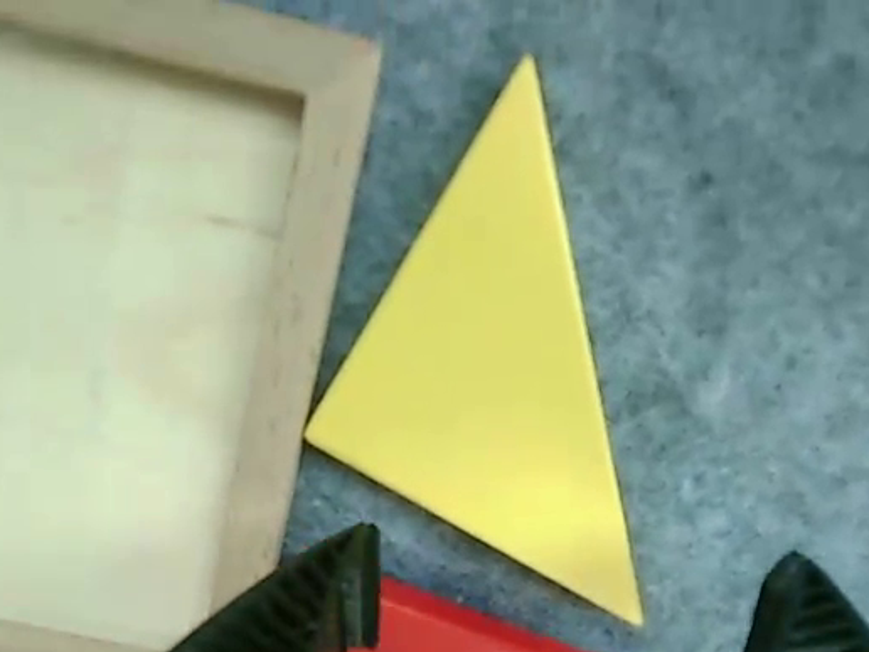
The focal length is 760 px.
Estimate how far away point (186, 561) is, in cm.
13.9
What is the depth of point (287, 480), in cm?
12.9
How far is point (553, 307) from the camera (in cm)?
12.2
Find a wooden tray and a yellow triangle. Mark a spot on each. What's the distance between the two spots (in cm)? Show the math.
Wooden tray: at (113, 181), depth: about 12.2 cm
Yellow triangle: at (462, 403), depth: about 12.6 cm
Offset across the image: about 6.7 cm
Depth offset = 12.6 - 12.2 = 0.4 cm
Straight-line distance = sqrt(offset across the image^2 + depth offset^2) = sqrt(6.7^2 + 0.4^2) = 6.7 cm
